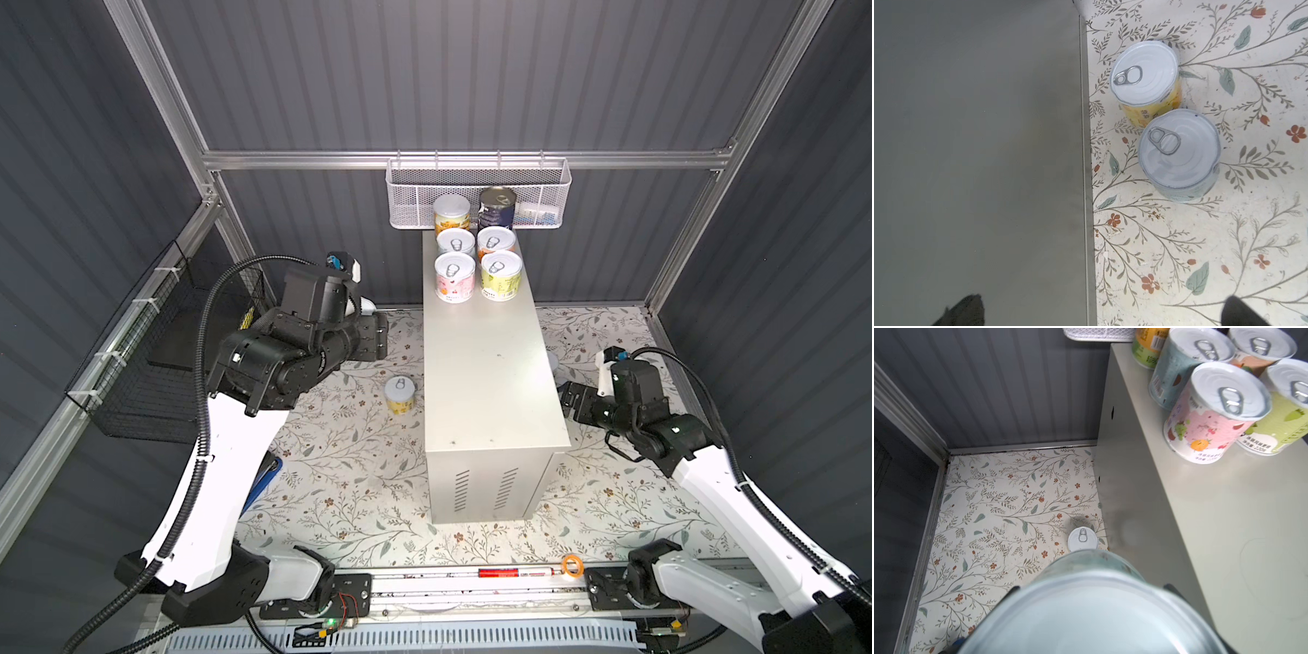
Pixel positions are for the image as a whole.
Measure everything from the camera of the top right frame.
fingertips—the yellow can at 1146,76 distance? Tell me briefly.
Looks like 22.9 centimeters.
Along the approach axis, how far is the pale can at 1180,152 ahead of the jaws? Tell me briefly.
14.9 centimeters or so.
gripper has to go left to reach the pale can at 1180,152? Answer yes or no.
No.
